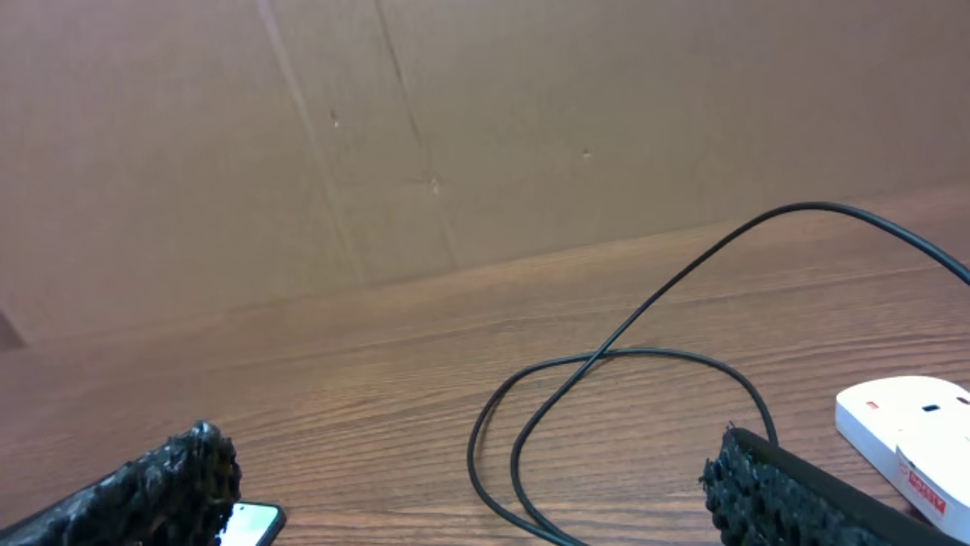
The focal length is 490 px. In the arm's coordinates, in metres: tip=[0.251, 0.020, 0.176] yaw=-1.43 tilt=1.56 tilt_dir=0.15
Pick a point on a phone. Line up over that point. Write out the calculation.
Phone: at (258, 517)
Where the gripper would land: below the image
Offset right in the image: about -0.208 m
Offset up in the image: about 0.160 m
Image right, in the arm's axes = (cos(yaw), sin(yaw)) = (cos(-1.43), sin(-1.43)) = (0.140, -0.990)
Image up, in the arm's axes = (-sin(yaw), cos(yaw)) = (0.990, 0.140)
Move = offset right * image right + offset up * image up = -0.208 * (0.140, -0.990) + 0.160 * (0.990, 0.140) = (0.129, 0.228) m
New position = tip + move = (0.251, 0.020) + (0.129, 0.228) = (0.380, 0.248) m
Length of the move = sqrt(0.129^2 + 0.228^2) = 0.262 m
Lined up before moving (within 0.02 m)? 0.262 >= 0.02, so no
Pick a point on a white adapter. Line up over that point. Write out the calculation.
White adapter: at (901, 414)
Where the gripper would land: below the image
Offset right in the image: about 0.191 m
Offset up in the image: about 0.135 m
Image right, in the arm's axes = (cos(yaw), sin(yaw)) = (cos(-1.43), sin(-1.43)) = (0.140, -0.990)
Image up, in the arm's axes = (-sin(yaw), cos(yaw)) = (0.990, 0.140)
Move = offset right * image right + offset up * image up = 0.191 * (0.140, -0.990) + 0.135 * (0.990, 0.140) = (0.160, -0.170) m
New position = tip + move = (0.251, 0.020) + (0.160, -0.170) = (0.411, -0.150) m
Length of the move = sqrt(0.160^2 + (-0.170)^2) = 0.233 m
Lined up before moving (within 0.02 m)? 0.233 >= 0.02, so no
